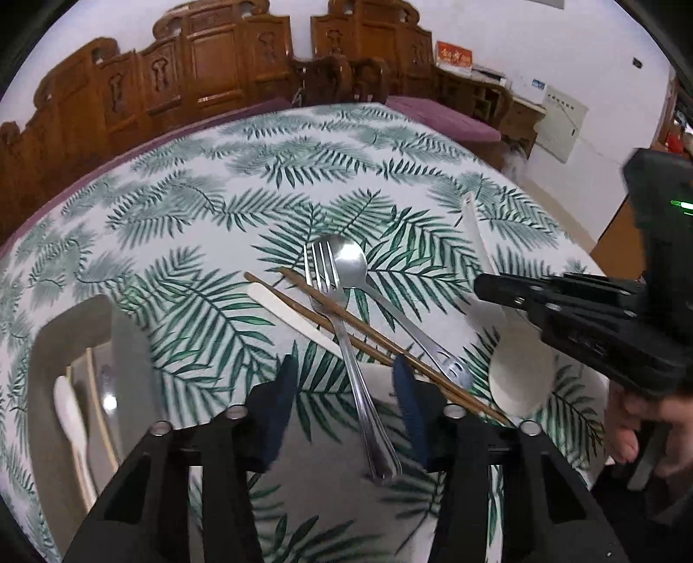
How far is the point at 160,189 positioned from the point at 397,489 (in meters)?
0.448

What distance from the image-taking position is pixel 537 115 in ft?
3.294

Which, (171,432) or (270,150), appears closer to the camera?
(171,432)

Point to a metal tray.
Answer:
[43,347]

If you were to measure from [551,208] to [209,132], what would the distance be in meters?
1.797

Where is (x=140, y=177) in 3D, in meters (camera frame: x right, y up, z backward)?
(-0.365, 0.209, -0.335)

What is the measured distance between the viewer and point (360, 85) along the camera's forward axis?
682 millimetres

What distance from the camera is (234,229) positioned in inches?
9.76

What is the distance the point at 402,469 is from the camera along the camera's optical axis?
0.438ft

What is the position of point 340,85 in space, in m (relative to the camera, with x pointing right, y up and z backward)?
(-0.016, 0.576, -0.567)

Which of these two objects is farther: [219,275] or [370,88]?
[370,88]

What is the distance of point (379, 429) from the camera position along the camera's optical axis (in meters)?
0.149

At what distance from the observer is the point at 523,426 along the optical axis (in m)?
0.063

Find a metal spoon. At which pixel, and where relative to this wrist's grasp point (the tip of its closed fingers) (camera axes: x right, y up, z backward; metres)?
(351, 264), offset (0.004, 0.058, -0.077)

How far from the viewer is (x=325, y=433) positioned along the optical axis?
146 mm

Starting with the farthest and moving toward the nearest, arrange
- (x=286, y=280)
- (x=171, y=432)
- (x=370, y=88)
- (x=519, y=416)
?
(x=370, y=88) → (x=286, y=280) → (x=519, y=416) → (x=171, y=432)

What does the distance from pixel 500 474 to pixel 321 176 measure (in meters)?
0.355

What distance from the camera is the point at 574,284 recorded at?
13.0cm

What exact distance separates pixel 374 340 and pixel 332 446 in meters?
0.078

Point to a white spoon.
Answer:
(69, 416)

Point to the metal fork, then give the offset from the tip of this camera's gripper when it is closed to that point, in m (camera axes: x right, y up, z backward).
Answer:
[346,346], offset (0.001, -0.001, -0.050)

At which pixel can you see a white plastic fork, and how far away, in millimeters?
(294, 316), 192 millimeters
